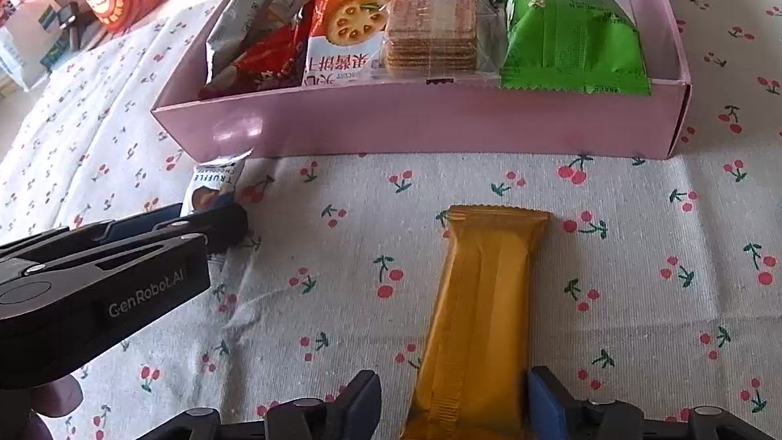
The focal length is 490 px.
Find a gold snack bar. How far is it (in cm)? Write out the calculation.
Pixel: (480, 329)
Opposite edges: (427, 336), (529, 346)
Span in pixels = sqrt((529 - 427)**2 + (346 - 336)**2) = 102 px
Real span ~ 3.4 cm
Depth = focal length * real span / span in pixels = 490 * 3.4 / 102 = 16.3 cm
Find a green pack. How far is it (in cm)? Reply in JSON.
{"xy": [565, 33], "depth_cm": 16.3}
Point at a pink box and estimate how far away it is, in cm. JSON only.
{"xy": [427, 125], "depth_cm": 20.0}
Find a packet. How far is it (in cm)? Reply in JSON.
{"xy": [212, 188], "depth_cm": 19.2}
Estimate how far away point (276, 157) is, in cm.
23.3
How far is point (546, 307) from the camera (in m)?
0.176
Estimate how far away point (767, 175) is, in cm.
18.3
